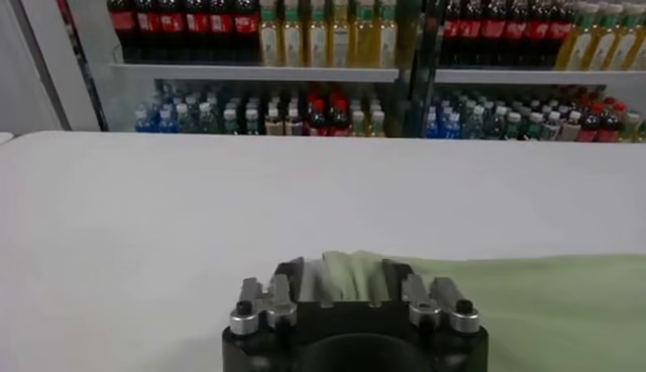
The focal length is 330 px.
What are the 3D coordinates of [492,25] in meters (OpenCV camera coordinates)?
(0.525, -0.513, 1.026)

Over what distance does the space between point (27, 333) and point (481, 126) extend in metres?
1.24

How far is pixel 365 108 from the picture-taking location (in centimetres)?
123.2

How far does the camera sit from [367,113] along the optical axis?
1204 mm

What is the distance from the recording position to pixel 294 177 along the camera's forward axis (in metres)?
0.35

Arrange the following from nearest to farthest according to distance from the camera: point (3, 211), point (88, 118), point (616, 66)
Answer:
1. point (3, 211)
2. point (616, 66)
3. point (88, 118)

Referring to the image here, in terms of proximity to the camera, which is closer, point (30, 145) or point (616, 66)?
point (30, 145)

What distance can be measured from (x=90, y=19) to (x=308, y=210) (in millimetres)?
1063

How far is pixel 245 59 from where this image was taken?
41.19 inches

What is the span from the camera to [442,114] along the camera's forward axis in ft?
3.92

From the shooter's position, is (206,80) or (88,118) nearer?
(206,80)

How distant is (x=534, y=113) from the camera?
3.835 feet

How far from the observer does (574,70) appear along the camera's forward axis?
1.09 meters

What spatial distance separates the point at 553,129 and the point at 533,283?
1157 mm

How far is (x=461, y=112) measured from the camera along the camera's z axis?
1.20 metres

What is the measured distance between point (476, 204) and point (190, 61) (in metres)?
1.00

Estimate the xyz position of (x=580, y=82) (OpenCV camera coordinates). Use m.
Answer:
(0.853, -0.360, 1.091)

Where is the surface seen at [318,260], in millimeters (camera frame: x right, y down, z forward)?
(-4, 52, 253)

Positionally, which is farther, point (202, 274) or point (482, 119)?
point (482, 119)

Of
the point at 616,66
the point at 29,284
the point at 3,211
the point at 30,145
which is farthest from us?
the point at 616,66

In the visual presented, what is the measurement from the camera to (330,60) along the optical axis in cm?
105.8

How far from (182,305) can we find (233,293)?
1.30 inches

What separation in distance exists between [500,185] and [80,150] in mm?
473
